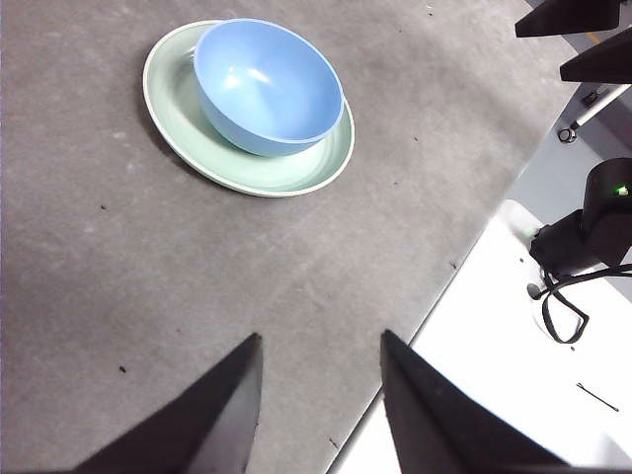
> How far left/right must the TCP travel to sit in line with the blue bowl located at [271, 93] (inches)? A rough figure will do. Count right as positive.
-2
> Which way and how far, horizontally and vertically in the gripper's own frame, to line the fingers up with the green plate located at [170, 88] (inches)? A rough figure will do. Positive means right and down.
(-5, -2)
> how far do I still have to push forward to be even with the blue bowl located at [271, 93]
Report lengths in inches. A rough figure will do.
15
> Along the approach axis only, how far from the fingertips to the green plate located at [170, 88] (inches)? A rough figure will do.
13
